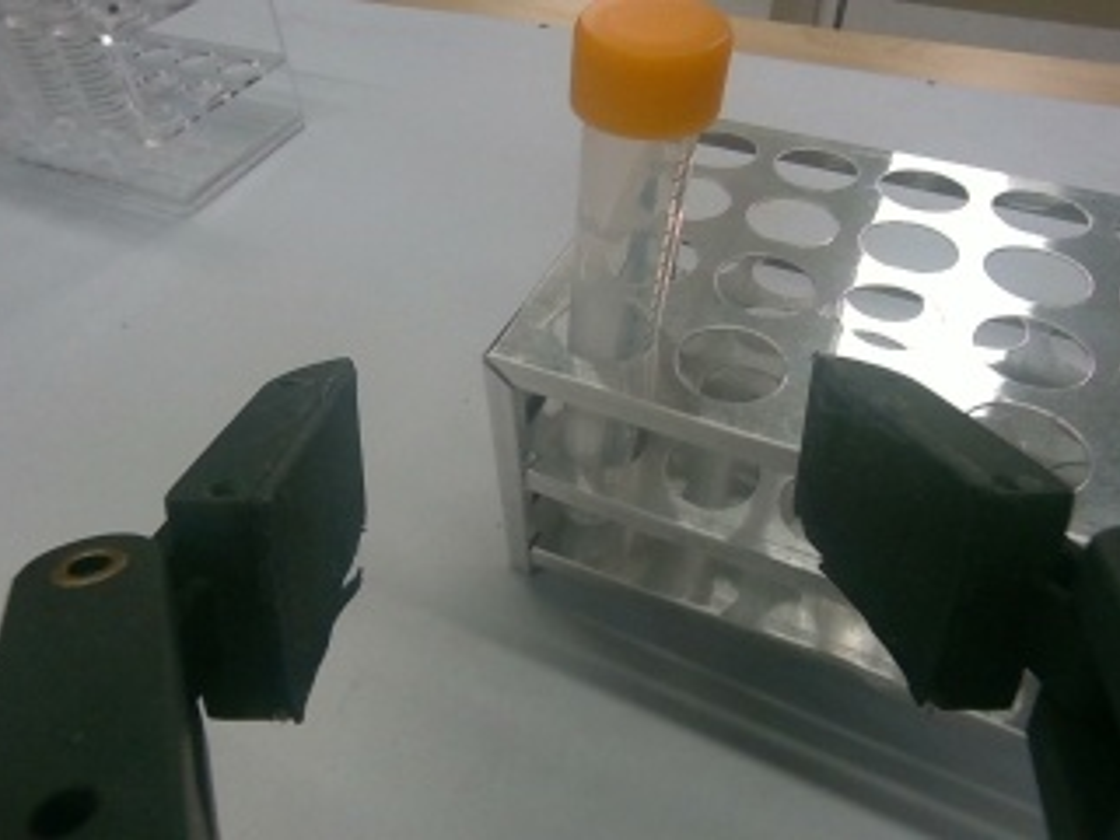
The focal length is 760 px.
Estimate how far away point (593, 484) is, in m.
0.155
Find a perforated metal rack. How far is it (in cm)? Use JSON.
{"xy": [1065, 302], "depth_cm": 13.9}
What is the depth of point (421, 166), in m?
0.326
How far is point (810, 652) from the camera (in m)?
0.158
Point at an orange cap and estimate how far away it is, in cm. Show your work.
Position in the image: (649, 64)
Edges: (572, 70), (726, 70)
Size in pixels = 726 - 572 = 154 px
Real size: about 2.0 cm
Distance = focal length * real size / size in pixels = 760 * 2.0 / 154 = 9.9 cm
